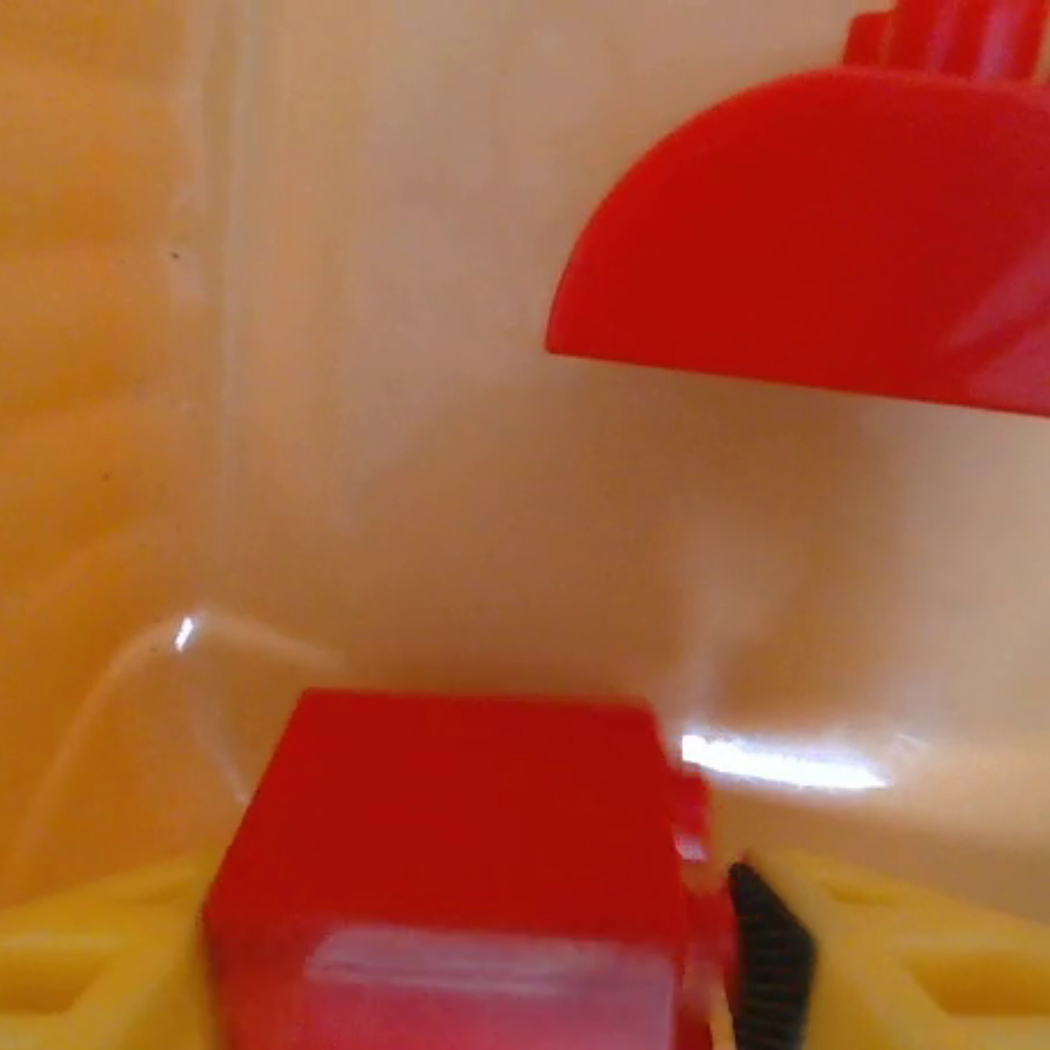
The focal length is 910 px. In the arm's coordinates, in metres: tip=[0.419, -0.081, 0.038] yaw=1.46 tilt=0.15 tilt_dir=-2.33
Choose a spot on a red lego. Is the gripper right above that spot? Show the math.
Red lego: pixel (449, 913)
Where the gripper would land: (498, 888)
Gap right in the picture ≈ -0.002 m
Gap up in the picture ≈ 0.014 m (measured in the arm's xy plane; from this camera angle, the point appears below the landing spot)
Picture right, in the arm's axes = (cos(yaw), sin(yaw)) = (cos(1.46), sin(1.46)) = (0.111, 0.994)
Picture up, in the arm's axes = (-sin(yaw), cos(yaw)) = (-0.994, 0.111)
Move = gap right × picture right + gap up × picture up = -0.002 × (0.111, 0.994) + 0.014 × (-0.994, 0.111) = (-0.014, 0.000) m
New position = tip + move = (0.419, -0.081) + (-0.014, 0.000) = (0.405, -0.081) m
Distance to move = √((-0.014)² + 0.000²) = 0.014 m
Lined up (within 0.02 m)? 0.014 < 0.02, so yes
